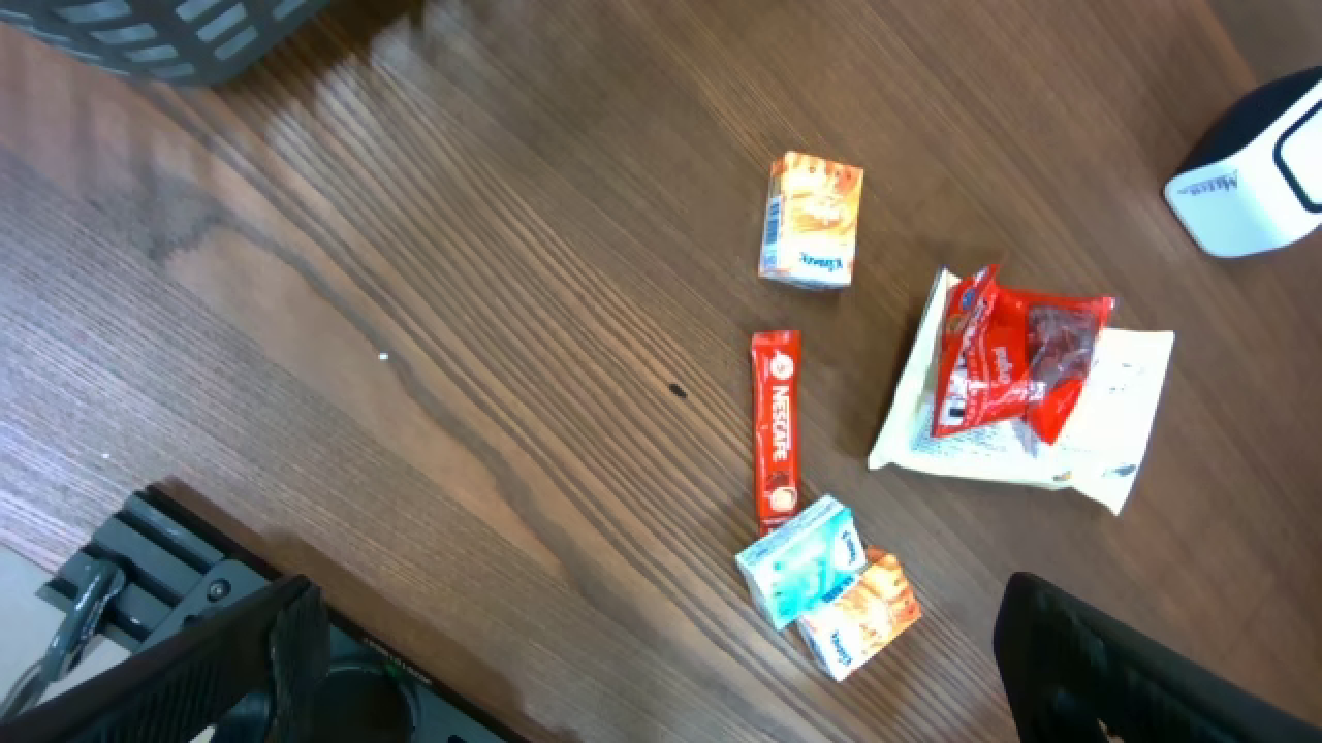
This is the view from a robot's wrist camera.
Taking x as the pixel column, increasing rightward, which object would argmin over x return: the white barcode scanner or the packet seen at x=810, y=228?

the packet

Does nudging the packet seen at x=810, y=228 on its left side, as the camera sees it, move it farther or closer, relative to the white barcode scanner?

closer

